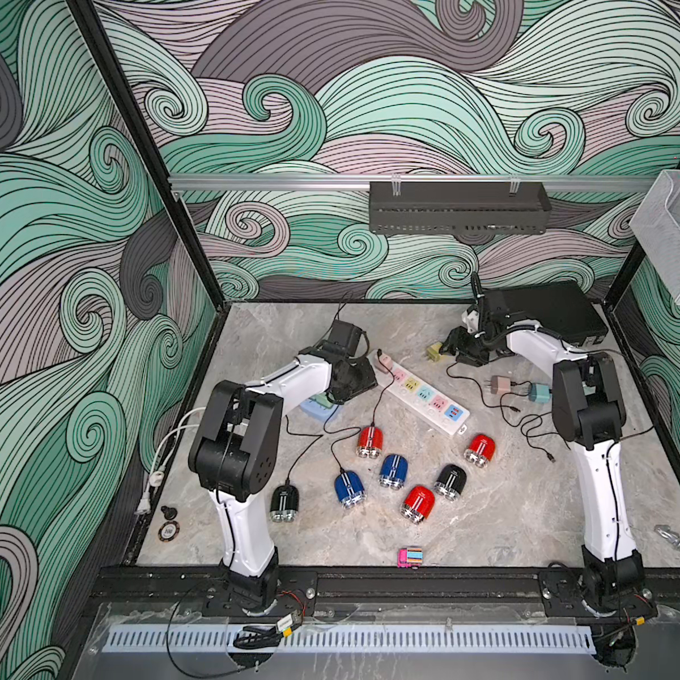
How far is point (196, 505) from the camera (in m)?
0.855
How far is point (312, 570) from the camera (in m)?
0.786
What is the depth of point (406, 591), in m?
0.765
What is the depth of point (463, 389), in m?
1.042
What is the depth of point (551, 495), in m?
0.870
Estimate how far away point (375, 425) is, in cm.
96.5
